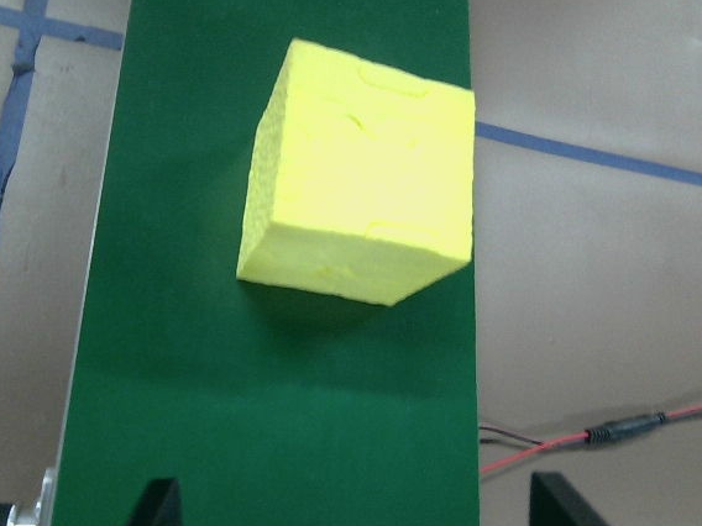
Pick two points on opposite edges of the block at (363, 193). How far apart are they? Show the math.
Real size ≈ 8.3 cm
Opposite edges: (345, 297), (387, 67)
Size in the image = √((387 - 345)² + (297 - 67)²) = 234 px
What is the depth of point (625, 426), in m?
0.327
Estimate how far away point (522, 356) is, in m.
0.322
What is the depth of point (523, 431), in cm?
31.1
